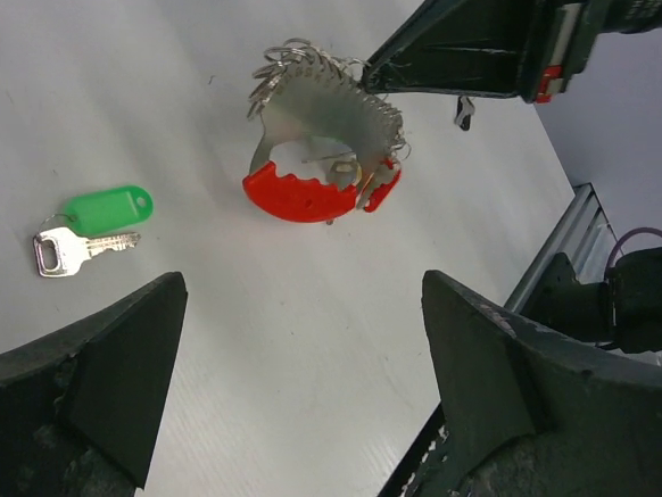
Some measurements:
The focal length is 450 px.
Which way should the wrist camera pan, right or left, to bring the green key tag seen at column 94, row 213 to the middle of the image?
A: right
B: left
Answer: B
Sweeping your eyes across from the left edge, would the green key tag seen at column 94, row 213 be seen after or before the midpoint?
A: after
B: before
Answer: B
